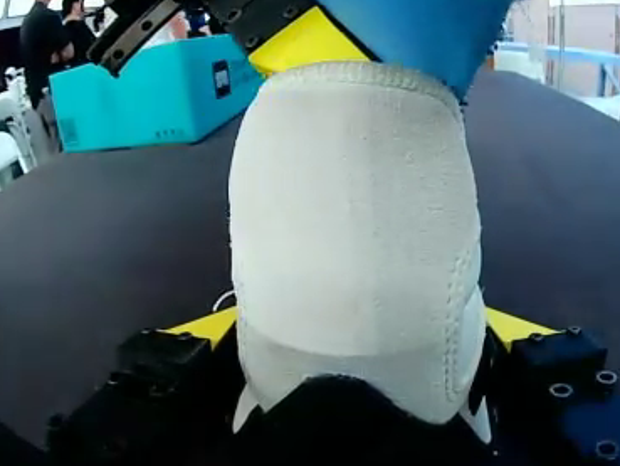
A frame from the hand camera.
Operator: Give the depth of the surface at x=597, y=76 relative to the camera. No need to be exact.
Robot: Depth: 187 centimeters.
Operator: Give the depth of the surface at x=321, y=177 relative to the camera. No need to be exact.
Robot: Depth: 7 centimeters.
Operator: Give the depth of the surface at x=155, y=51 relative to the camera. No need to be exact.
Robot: Depth: 39 centimeters.
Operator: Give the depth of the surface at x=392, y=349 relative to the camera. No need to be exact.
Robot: Depth: 7 centimeters.
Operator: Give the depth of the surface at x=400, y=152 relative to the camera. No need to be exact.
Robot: Depth: 6 centimeters.
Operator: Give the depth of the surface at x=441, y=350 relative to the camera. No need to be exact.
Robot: Depth: 7 centimeters.
